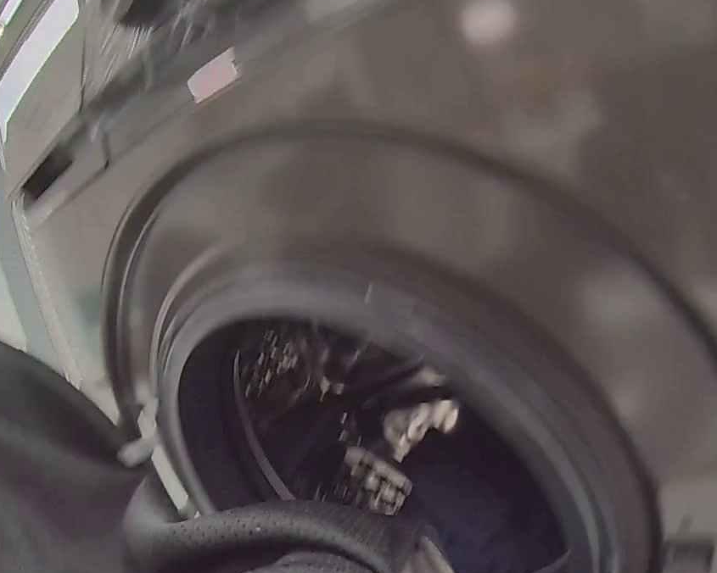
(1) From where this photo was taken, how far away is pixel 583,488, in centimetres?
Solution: About 15.9 cm.
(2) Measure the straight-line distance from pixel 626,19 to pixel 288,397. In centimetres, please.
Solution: About 60.7 cm.
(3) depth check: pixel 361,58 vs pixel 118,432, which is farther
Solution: Pixel 118,432.
